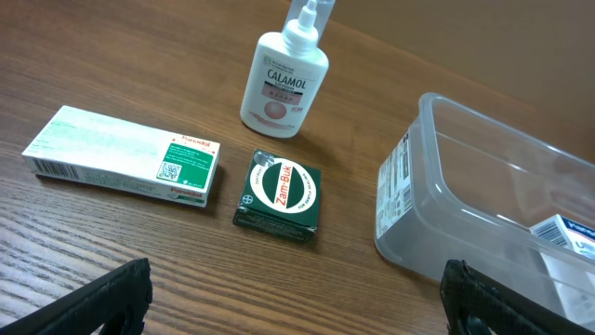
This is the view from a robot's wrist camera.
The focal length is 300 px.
Operator: How wide is the small green Zam-Buk box, for grasping purposes (inches)? Number only.
Robot: 2.4
Operator: In the actual world, the Calamol bottle at pixel (290, 63) is how far from the container at pixel (488, 180) (inches)? Number only.
Robot: 9.5
Operator: What width must the gripper clear to close on the white-and-green carton at pixel (94, 149) (inches)? Number only.
Robot: 2.0
Operator: Which is nearest the camera out of the Calamol bottle and the white-and-green carton at pixel (94, 149)?
Robot: white-and-green carton
